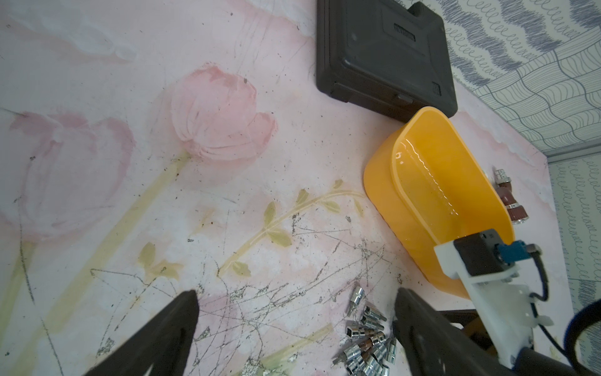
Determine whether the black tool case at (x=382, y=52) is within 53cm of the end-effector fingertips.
Yes.
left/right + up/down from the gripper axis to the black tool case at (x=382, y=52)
11.3cm to the right, 10.6cm up.
